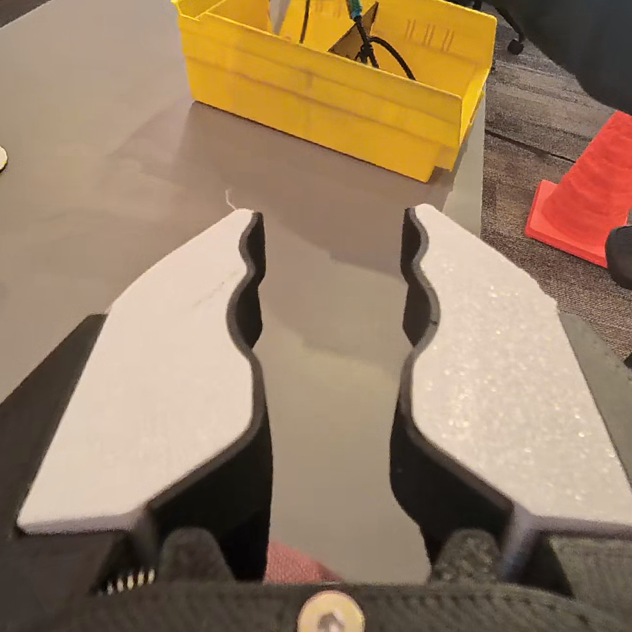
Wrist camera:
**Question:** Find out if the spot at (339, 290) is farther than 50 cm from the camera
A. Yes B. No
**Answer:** B

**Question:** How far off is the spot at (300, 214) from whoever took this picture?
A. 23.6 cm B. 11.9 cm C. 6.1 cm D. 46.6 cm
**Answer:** D

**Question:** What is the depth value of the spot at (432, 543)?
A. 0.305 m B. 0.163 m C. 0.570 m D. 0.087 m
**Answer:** A

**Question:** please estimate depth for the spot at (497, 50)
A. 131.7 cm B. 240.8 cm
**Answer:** B

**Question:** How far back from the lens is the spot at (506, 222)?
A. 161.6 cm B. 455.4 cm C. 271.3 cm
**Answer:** A

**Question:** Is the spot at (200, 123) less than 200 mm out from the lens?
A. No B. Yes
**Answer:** A

